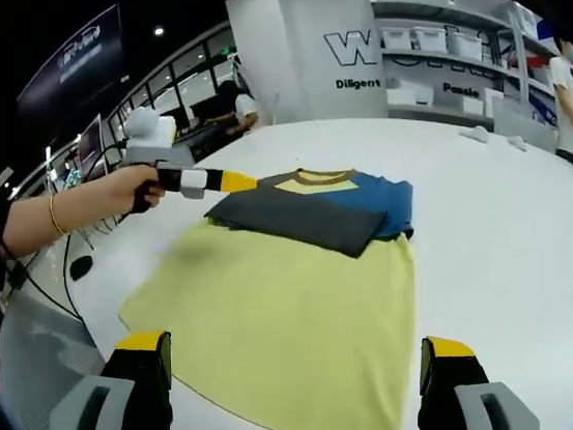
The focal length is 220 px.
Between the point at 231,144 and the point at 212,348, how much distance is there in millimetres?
946

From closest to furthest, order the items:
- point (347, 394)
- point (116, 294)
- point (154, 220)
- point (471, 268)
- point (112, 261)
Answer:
point (347, 394) → point (471, 268) → point (116, 294) → point (112, 261) → point (154, 220)

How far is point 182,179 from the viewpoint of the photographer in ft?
0.844

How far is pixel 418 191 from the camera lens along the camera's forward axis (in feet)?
1.094

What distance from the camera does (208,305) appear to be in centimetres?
22.8

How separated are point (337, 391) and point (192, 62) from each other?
4545 millimetres

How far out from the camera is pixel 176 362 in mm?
168

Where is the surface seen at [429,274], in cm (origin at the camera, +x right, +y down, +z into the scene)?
(15.6, 6.1, 19.5)

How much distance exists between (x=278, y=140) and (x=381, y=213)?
63.1 centimetres

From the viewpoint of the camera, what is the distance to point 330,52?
2032 mm

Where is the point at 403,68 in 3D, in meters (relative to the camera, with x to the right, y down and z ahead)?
(1.282, -1.695, 1.802)

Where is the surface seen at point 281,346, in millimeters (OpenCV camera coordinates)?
(-5, 117, 170)

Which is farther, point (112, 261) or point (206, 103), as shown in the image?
point (206, 103)

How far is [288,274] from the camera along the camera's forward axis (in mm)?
244

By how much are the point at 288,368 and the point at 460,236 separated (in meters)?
0.265

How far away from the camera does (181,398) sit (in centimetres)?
13.3

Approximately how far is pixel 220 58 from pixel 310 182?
3.801 metres

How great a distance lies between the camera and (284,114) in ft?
7.948

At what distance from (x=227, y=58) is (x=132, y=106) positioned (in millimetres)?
3125

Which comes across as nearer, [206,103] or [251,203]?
[251,203]

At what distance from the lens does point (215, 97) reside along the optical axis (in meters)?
3.061

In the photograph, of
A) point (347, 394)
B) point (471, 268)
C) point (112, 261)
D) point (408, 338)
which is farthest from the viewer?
point (112, 261)

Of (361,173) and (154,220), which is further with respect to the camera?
(154,220)
